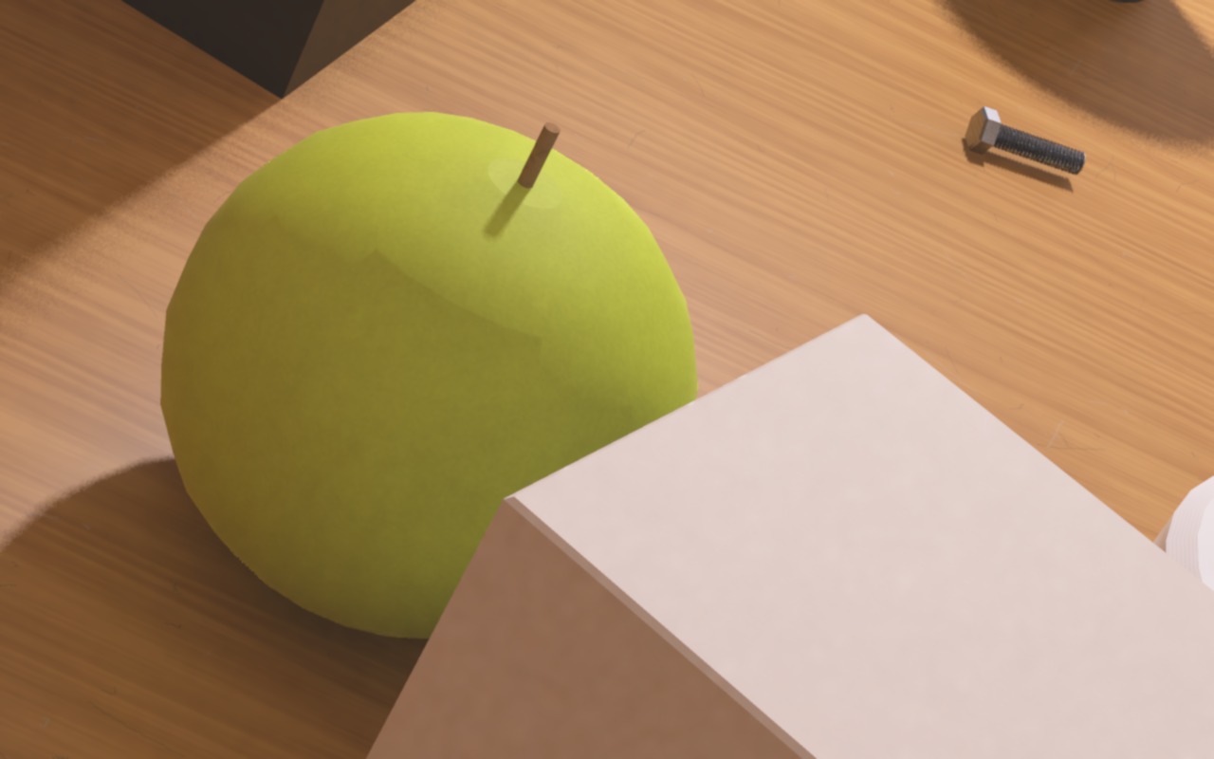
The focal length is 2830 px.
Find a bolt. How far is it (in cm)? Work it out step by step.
Pixel: (1020, 143)
Opposite edges: (968, 125), (1083, 164)
Span in pixels = √((1083 − 968)² + (164 − 125)²) = 121 px
Physical span ≈ 3.0 cm
Distance = focal length × physical span / span in pixels = 2830 × 3.0 / 121 = 70.2 cm
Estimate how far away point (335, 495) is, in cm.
39.8
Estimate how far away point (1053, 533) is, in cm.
38.8
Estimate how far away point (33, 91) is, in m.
0.518
